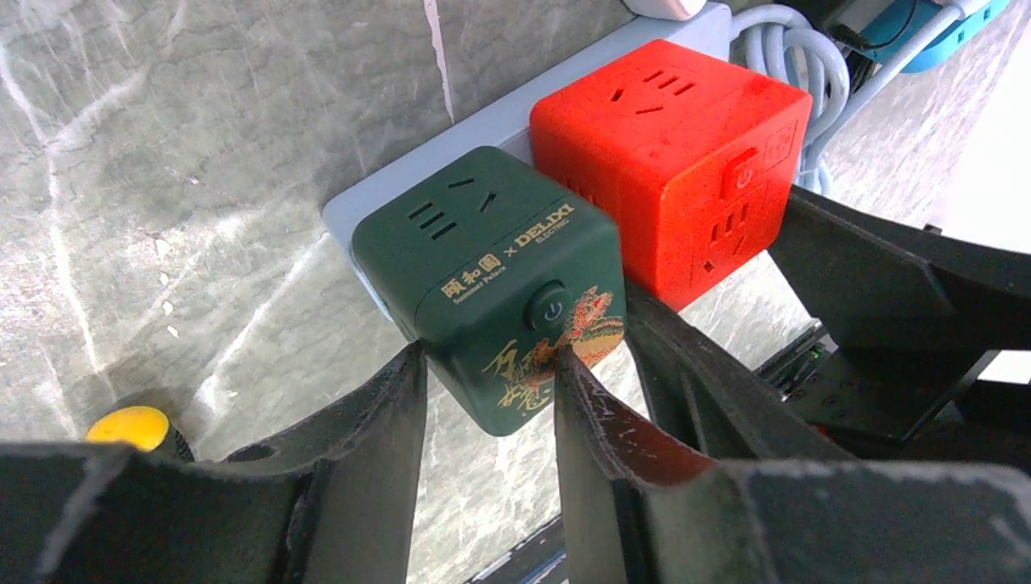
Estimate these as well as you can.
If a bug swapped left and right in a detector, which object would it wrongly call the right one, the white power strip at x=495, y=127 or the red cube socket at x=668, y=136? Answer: The white power strip.
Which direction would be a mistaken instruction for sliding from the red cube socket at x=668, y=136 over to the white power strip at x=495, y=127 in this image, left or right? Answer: Right.
